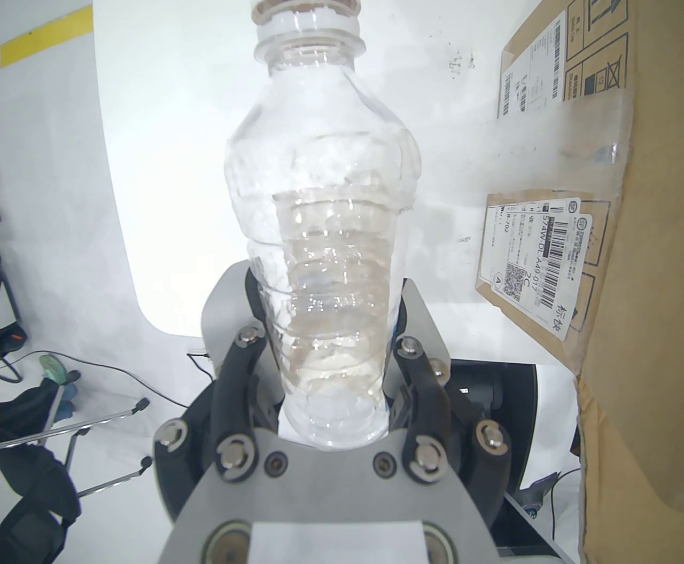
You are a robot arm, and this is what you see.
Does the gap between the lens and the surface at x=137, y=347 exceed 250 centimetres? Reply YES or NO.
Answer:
NO
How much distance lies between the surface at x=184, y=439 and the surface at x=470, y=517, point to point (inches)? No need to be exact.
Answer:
3 inches
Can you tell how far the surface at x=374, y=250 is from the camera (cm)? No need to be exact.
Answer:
8 centimetres
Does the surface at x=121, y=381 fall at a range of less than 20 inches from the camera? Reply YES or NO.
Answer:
NO
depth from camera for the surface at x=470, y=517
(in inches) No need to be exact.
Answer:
2 inches
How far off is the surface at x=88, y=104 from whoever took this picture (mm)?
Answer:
885 millimetres
